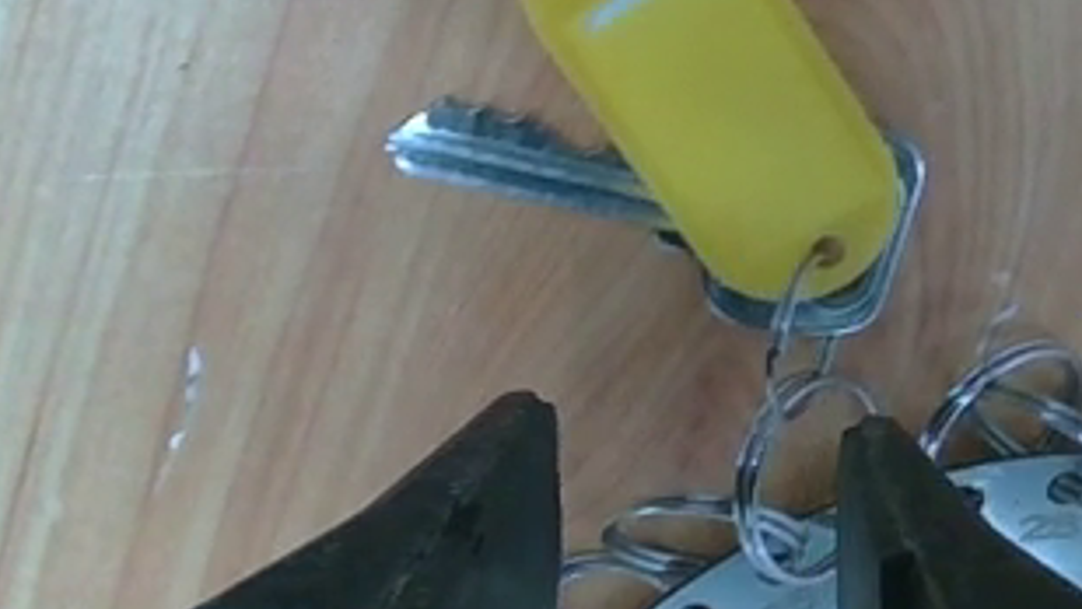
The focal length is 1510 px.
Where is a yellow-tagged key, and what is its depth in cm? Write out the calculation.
Position in the image: (670, 26)
Edges: (618, 145), (802, 17)
Size in pixels = √((802 - 618)² + (145 - 17)²) = 224 px
Actual size ≈ 2.2 cm
Depth = focal length · actual size / size in pixels = 1510 · 2.2 / 224 = 14.8 cm
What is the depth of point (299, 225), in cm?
15.3
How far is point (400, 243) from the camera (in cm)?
15.5
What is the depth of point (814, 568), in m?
0.174
